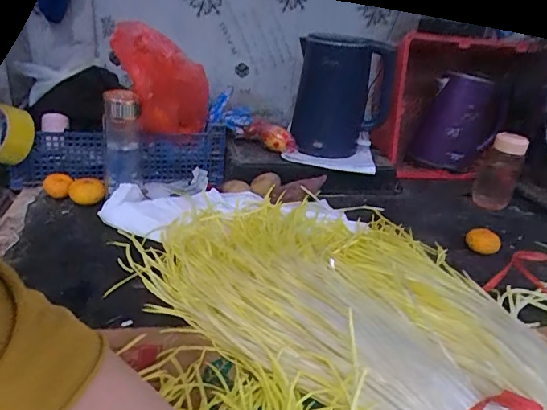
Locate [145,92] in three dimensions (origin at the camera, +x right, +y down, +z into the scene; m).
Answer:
(-0.216, -0.191, 0.772)

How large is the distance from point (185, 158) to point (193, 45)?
407mm

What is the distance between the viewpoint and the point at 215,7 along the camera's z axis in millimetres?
1048

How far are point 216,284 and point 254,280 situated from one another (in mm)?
50

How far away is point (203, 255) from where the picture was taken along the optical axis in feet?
2.150

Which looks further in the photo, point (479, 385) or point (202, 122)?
point (202, 122)

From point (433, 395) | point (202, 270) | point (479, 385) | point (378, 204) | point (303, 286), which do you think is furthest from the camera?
point (378, 204)

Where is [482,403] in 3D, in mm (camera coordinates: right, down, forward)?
(186, 176, 407)

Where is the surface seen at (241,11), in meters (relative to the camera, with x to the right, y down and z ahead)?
(-0.072, -0.438, 1.037)

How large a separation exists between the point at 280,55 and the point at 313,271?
73.8 centimetres

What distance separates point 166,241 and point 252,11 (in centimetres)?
60.9

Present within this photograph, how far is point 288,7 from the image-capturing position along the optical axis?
1080 millimetres

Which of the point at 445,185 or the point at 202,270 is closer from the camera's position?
the point at 202,270

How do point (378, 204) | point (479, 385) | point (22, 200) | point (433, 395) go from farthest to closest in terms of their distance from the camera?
point (378, 204) → point (22, 200) → point (479, 385) → point (433, 395)

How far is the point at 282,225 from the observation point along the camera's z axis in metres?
0.740

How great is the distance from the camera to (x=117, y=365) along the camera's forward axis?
0.293 m

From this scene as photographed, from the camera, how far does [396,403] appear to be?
41.4 centimetres

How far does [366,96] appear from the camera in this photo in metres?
1.201

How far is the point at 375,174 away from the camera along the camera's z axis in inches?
37.33

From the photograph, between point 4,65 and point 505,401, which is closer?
point 505,401

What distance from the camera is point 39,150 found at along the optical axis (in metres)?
0.824

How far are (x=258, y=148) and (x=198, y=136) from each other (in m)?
0.141

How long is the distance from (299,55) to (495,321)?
826mm
